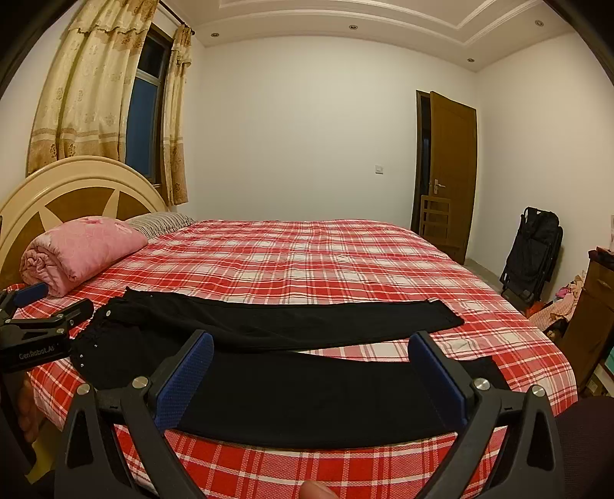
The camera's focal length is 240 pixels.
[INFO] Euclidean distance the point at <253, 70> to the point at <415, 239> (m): 2.36
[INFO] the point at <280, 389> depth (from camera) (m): 0.31
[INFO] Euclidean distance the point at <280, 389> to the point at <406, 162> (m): 2.55
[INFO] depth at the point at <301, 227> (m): 1.43
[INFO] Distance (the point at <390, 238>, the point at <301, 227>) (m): 0.54
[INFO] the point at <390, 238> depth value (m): 1.16
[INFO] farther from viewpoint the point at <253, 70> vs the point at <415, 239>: point at <253, 70>
